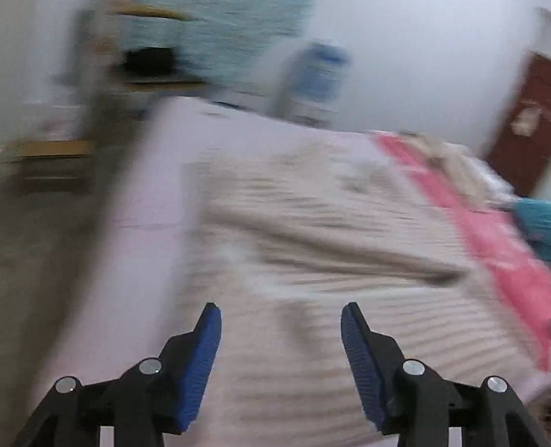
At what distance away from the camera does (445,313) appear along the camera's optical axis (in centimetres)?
30.6

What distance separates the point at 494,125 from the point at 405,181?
2.670 metres

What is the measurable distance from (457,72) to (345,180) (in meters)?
2.274

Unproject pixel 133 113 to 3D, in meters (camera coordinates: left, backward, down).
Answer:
(0.833, -1.514, -0.658)

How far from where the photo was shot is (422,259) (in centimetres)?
35.2

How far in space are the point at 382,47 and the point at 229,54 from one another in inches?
40.88

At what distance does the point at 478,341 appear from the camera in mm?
282

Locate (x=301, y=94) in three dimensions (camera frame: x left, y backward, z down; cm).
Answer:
(-16.1, -173.0, -81.1)

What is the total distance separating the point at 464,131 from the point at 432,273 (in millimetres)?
2634

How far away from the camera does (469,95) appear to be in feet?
6.669

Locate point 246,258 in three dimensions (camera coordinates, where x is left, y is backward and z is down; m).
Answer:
(0.029, -0.294, 0.035)

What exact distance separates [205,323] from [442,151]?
0.884 m

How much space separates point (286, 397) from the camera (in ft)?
0.633

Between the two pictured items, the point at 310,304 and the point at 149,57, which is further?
the point at 149,57

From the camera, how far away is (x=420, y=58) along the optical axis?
1773mm

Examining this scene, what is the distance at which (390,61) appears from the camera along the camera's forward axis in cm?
176.5

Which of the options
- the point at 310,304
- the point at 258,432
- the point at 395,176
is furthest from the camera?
the point at 395,176

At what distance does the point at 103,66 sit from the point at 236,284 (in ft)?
4.440

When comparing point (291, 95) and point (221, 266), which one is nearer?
point (221, 266)

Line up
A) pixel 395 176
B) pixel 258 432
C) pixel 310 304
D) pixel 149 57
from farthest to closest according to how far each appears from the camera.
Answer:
pixel 149 57 → pixel 395 176 → pixel 310 304 → pixel 258 432

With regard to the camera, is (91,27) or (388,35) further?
(388,35)

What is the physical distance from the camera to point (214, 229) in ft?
1.032

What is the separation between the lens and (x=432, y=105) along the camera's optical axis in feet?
6.706
